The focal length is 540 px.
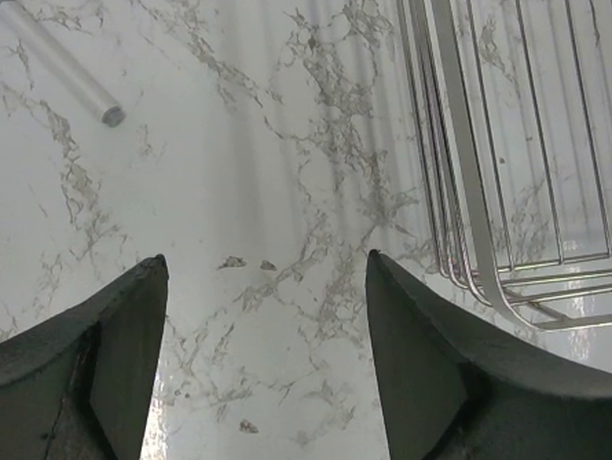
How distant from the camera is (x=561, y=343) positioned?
335 mm

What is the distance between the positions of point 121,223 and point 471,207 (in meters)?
0.188

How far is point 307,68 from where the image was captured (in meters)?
0.319

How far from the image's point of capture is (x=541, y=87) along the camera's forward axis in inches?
13.38

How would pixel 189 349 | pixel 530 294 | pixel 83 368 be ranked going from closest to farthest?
pixel 83 368
pixel 189 349
pixel 530 294

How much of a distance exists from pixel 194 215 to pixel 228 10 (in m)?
0.125

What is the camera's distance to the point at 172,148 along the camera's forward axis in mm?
306

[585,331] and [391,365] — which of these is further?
[585,331]

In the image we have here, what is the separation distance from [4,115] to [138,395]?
244mm

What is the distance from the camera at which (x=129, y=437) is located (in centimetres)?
11.1

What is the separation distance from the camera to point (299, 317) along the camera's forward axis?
0.313 m

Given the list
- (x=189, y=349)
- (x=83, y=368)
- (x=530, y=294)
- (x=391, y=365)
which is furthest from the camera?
(x=530, y=294)

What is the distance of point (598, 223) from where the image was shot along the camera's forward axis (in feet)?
1.121

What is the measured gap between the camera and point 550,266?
33.6 cm

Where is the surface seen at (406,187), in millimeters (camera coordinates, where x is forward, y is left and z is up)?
(325, -59, 25)

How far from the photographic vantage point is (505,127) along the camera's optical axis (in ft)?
1.101

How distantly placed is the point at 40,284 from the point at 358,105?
0.689 feet

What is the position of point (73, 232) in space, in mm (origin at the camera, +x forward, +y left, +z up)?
(296, 131, -1)

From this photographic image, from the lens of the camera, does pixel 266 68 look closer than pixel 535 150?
Yes

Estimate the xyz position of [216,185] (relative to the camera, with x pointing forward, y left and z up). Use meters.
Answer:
(0.309, 0.052, 0.026)

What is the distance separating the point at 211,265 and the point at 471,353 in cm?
23.6

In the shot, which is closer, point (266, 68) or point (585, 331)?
point (266, 68)

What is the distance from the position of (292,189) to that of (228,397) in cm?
12.3
